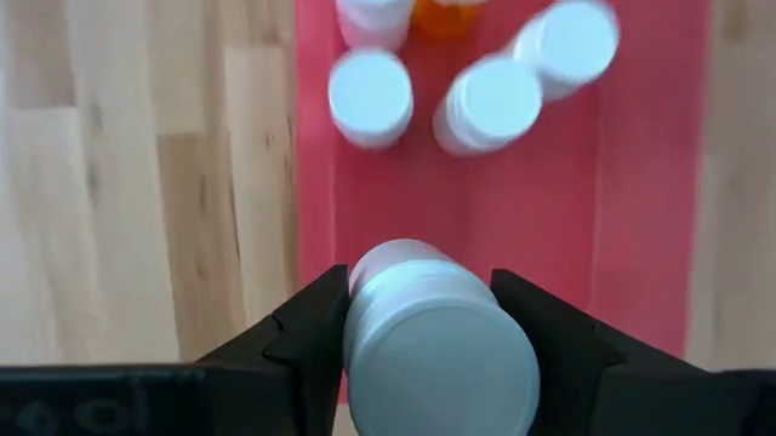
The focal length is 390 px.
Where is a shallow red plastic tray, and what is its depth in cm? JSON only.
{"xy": [564, 210], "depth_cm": 25.0}
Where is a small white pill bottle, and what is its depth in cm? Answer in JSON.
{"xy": [489, 109], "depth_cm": 17.0}
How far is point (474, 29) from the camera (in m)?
0.24
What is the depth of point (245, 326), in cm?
24.8
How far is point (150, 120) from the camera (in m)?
0.23
